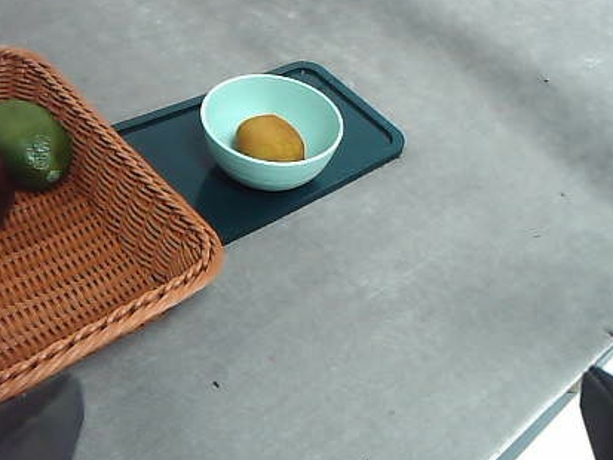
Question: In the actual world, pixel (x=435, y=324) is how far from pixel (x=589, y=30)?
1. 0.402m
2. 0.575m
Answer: 2.

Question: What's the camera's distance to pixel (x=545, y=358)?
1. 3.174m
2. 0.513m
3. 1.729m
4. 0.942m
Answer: 2.

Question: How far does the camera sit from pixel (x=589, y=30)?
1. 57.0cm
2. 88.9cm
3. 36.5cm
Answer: 2.

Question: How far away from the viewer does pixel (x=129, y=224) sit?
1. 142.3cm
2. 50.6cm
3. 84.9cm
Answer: 2.

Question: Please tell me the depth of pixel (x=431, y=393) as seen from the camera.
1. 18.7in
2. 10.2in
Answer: 1.

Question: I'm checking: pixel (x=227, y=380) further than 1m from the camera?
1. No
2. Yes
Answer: 1.

